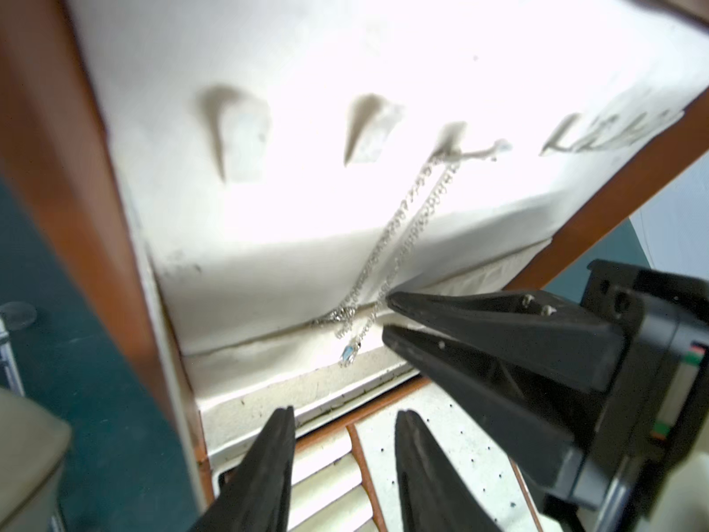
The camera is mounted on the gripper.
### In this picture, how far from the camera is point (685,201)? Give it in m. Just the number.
0.461

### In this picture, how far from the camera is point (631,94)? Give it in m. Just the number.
0.093

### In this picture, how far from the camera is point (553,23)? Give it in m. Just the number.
0.061

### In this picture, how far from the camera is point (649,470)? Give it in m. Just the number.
0.095

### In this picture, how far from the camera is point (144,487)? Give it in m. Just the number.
0.160

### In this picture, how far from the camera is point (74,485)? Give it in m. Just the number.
0.148

